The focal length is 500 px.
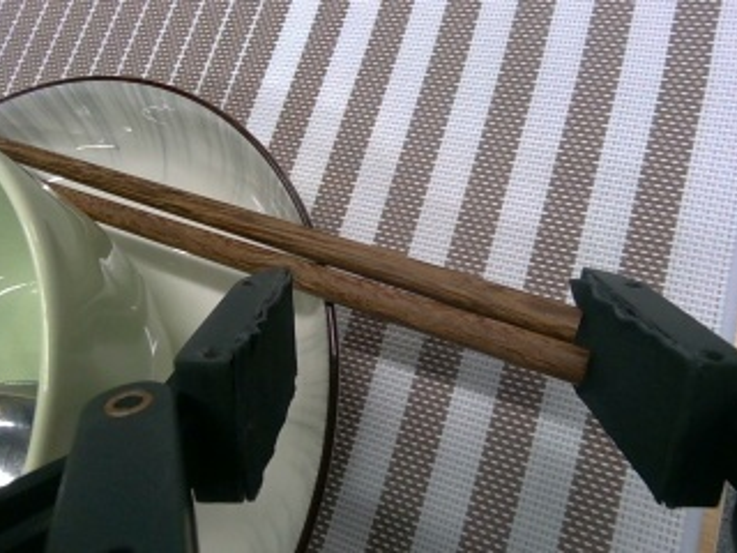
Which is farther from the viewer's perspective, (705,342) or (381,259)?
(381,259)

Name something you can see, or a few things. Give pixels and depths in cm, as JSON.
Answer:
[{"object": "saucer", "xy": [196, 144], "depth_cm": 15.1}]

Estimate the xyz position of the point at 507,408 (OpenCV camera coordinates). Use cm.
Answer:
(3.7, 3.5, 13.0)

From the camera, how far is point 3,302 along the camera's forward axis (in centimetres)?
15.7

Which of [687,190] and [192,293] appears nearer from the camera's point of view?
[687,190]

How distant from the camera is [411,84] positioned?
159mm

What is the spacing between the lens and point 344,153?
16.0cm

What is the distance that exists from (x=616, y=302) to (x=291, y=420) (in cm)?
8.7

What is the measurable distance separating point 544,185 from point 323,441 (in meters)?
0.092

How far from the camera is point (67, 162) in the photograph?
151mm

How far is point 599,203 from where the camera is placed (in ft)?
0.443

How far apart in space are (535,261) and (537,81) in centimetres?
5.6

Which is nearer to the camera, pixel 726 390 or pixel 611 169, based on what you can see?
pixel 726 390

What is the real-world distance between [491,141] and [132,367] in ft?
0.369

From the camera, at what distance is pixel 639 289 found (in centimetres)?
8.3

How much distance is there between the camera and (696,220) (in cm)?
12.7

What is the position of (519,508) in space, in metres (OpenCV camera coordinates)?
(0.038, 0.058, 0.124)

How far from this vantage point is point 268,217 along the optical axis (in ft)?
0.355
